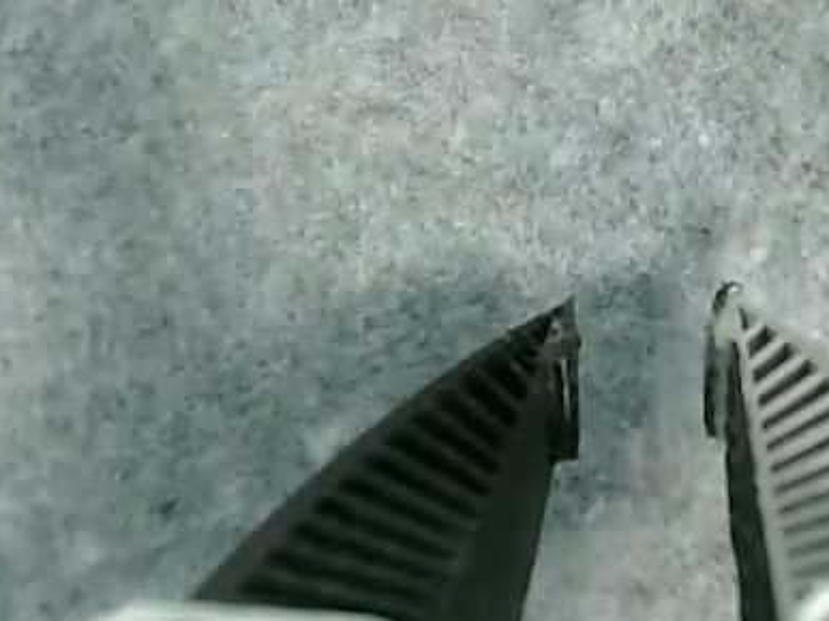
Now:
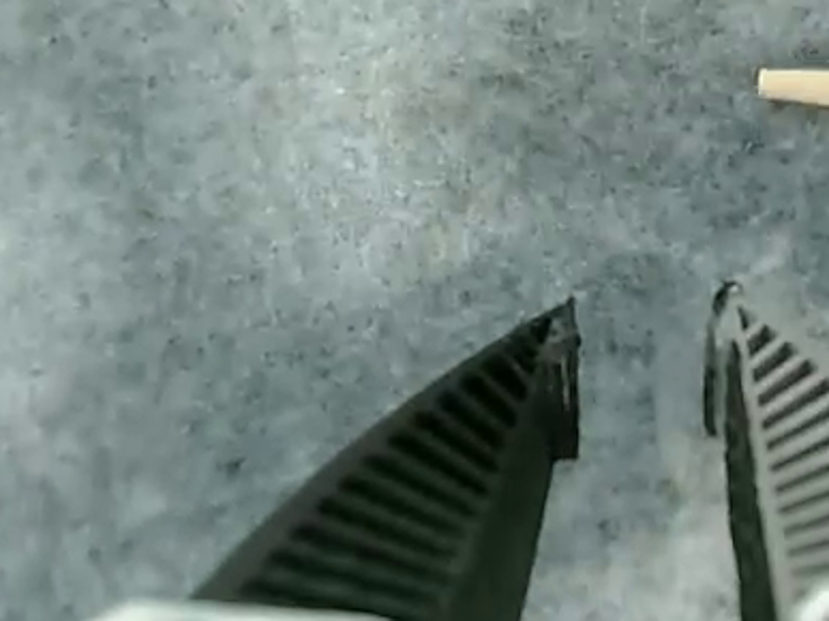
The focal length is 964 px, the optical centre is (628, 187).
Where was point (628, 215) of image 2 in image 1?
[514, 227]
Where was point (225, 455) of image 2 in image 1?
[155, 500]
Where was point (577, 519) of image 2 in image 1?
hidden
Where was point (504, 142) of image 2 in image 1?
[387, 168]
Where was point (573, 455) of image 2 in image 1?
on the gripper
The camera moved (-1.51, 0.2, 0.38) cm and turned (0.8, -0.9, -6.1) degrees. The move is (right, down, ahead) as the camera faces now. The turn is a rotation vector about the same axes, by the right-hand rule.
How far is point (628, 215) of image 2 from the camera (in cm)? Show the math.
Match in image 1: (514, 227)
Lens distortion: small
Corrected for the turn = (514, 227) rotated by (-0.8, 0.9, 6.1) degrees = (525, 229)
Disparity in x = 525 - 628 = -103 px
Pixels from centre = 525 - 628 = -103 px
Depth = (focal length · move right - pixels from centre · move ahead) / disparity = (964 · (-1.51) - (-103) · 0.38) / (-103) = (-1455.64 - (-39.14)) / (-103) = -1416.5 / (-103) = 13.8 cm
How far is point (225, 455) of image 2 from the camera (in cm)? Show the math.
Match in image 1: (155, 500)
Lens distortion: small
Corrected for the turn = (155, 500) rotated by (-0.8, 0.9, 6.1) degrees = (141, 461)
Disparity in x = 141 - 225 = -84 px
Pixels from centre = 141 - 628 = -487 px
Depth = (focal length · move right - pixels from centre · move ahead) / disparity = (964 · (-1.51) - (-487) · 0.38) / (-84) = (-1455.64 - (-185.06)) / (-84) = -1270.58 / (-84) = 15.1 cm
